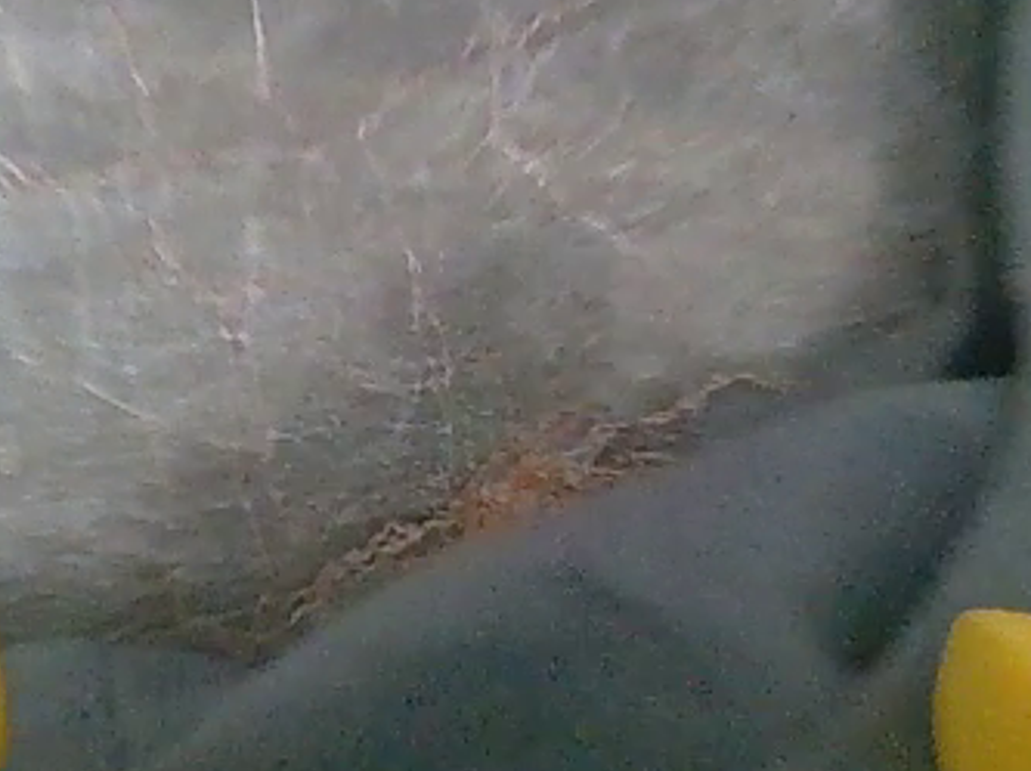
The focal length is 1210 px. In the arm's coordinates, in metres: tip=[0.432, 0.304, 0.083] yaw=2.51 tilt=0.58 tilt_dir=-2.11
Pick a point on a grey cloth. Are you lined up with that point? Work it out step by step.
Grey cloth: at (626, 732)
Going straight down, the gripper lands at: (482, 608)
Error right in the picture ≈ 0.013 m
Error up in the picture ≈ -0.011 m
Picture right, in the arm's axes = (cos(yaw), sin(yaw)) = (cos(2.51), sin(2.51)) = (-0.807, 0.590)
Picture up, in the arm's axes = (-sin(yaw), cos(yaw)) = (-0.590, -0.807)
Move = error right * picture right + error up * picture up = 0.013 * (-0.807, 0.590) + (-0.011) * (-0.590, -0.807) = (-0.004, 0.017) m
New position = tip + move = (0.432, 0.304) + (-0.004, 0.017) = (0.428, 0.321) m
Distance to move = sqrt((-0.004)^2 + 0.017^2) = 0.017 m
Lined up (within 0.02 m)? 0.017 < 0.02, so yes
